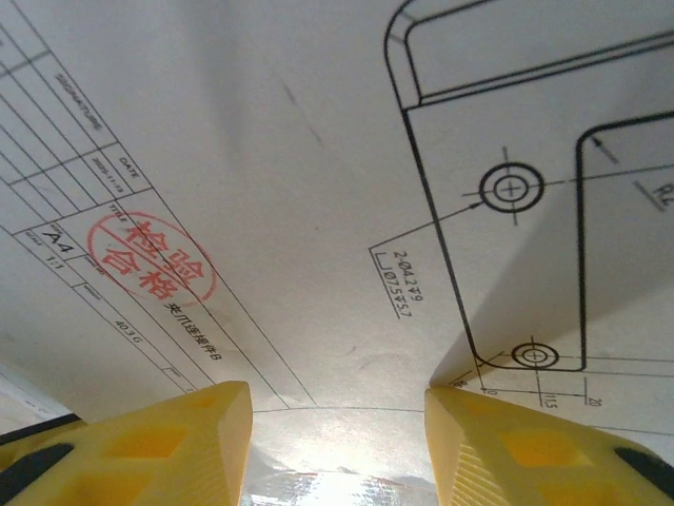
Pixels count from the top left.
The segment joining the surface at (x=481, y=468) and the surface at (x=499, y=329) has a length of 2.4 centimetres.
Seen from the camera, the surface at (x=499, y=329) lies at a depth of 7.4 centimetres.
The depth of the surface at (x=655, y=404) is 7.8 centimetres.
Between the surface at (x=79, y=272) and the surface at (x=55, y=420), the one lying at greater depth is the surface at (x=55, y=420).
The z-distance from the camera to the surface at (x=558, y=405) is 8.5 centimetres.
The z-distance from the camera to the surface at (x=149, y=190) is 7.1 centimetres.
